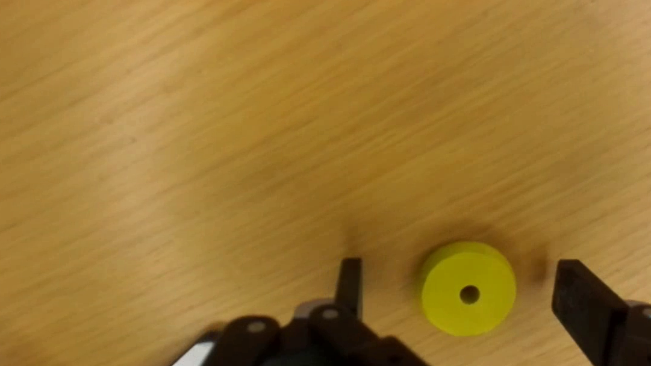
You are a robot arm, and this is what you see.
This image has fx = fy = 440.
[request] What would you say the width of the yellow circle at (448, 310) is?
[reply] About 3.5 centimetres.
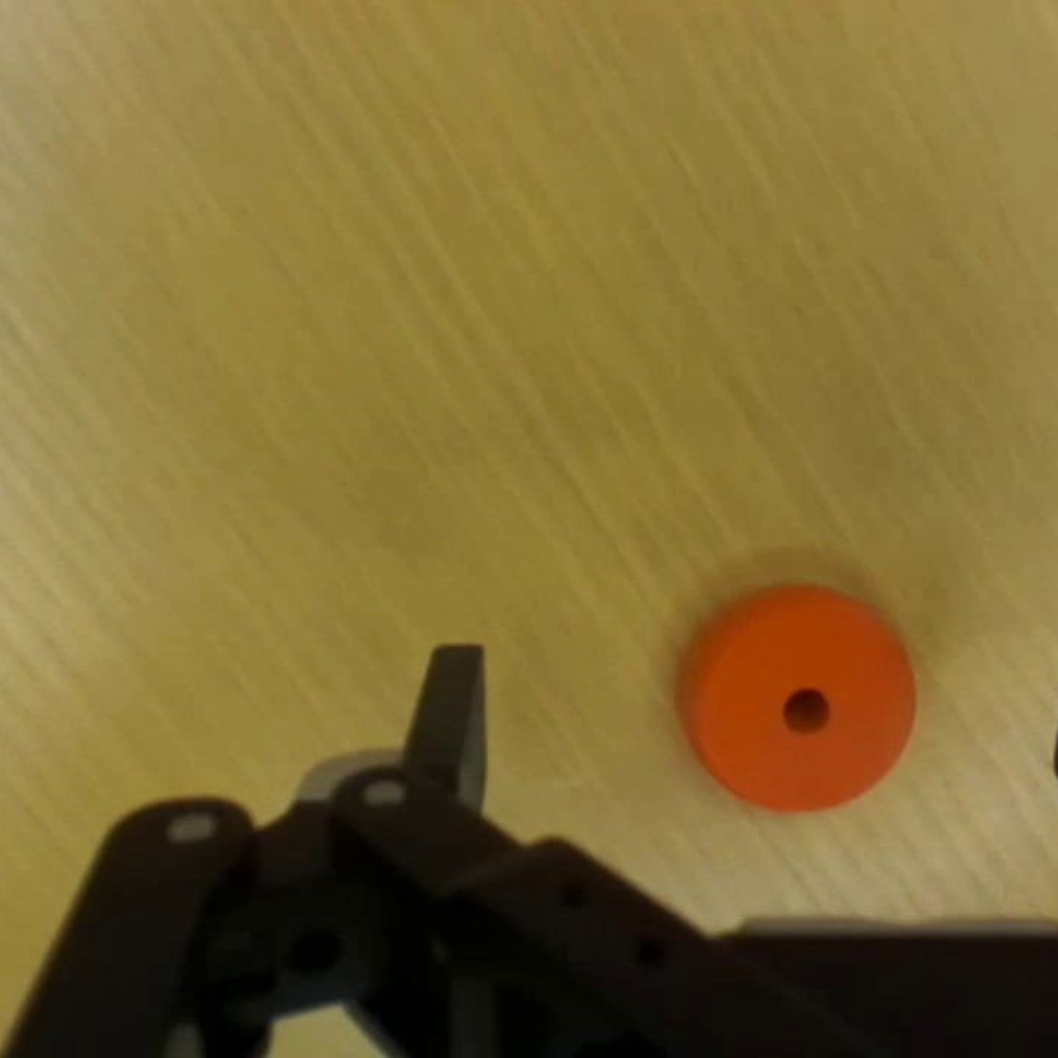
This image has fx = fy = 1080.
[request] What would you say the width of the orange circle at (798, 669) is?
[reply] About 3.8 centimetres.
